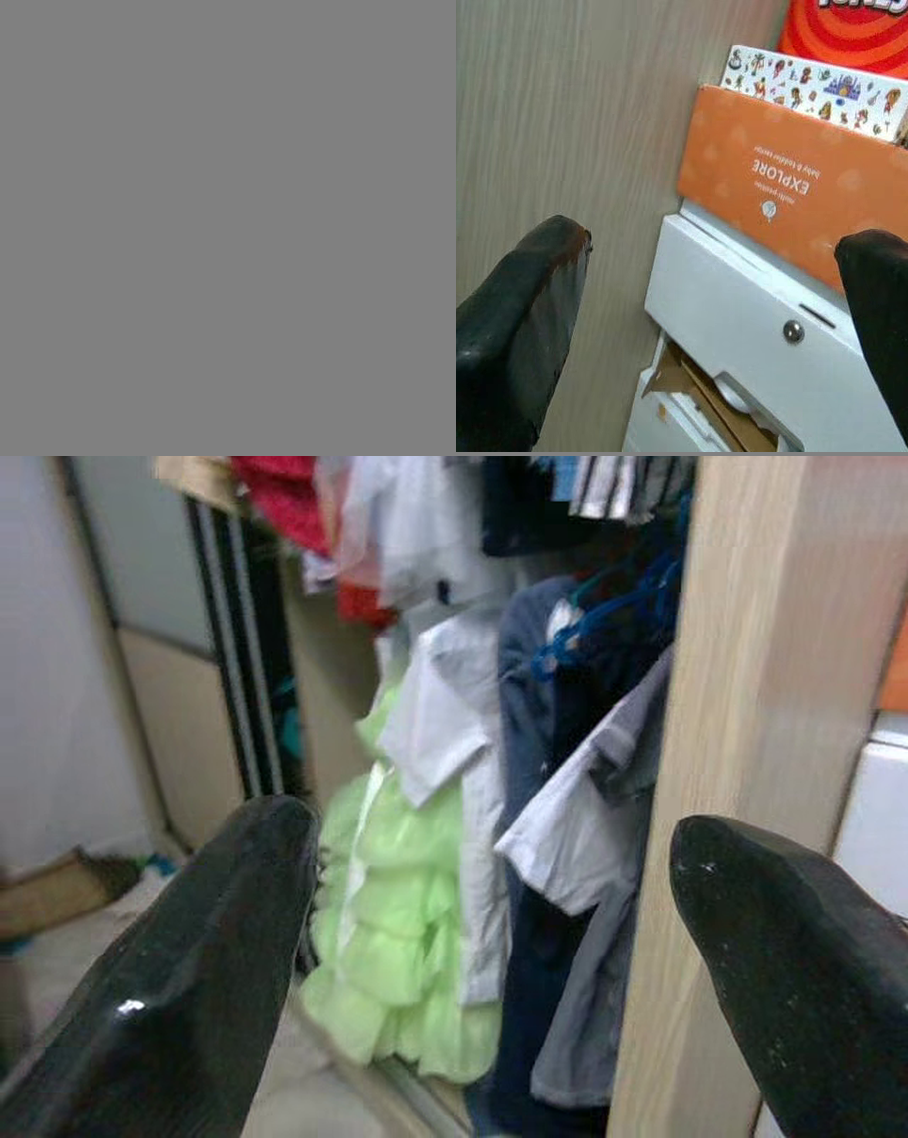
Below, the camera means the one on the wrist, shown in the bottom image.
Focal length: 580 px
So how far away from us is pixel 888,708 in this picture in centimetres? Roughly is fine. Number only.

43

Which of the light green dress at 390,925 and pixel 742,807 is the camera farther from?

light green dress at 390,925

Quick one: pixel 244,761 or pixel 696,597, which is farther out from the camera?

pixel 244,761

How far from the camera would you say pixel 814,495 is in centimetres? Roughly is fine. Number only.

24

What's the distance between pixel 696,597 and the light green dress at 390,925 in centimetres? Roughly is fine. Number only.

55

